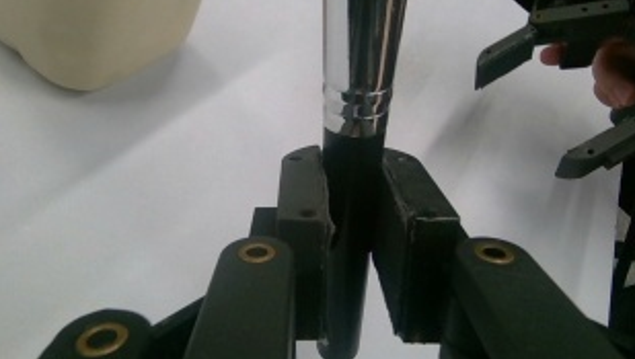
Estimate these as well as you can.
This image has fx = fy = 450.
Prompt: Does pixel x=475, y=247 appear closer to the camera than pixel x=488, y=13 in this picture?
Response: yes

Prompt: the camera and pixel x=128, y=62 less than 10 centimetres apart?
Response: no

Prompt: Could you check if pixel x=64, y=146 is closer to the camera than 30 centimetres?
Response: yes

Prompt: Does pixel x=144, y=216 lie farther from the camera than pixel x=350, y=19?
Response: yes

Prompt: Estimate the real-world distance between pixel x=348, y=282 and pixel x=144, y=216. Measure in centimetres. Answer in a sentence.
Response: A string stretched from pixel x=348, y=282 to pixel x=144, y=216 would measure 11 centimetres.

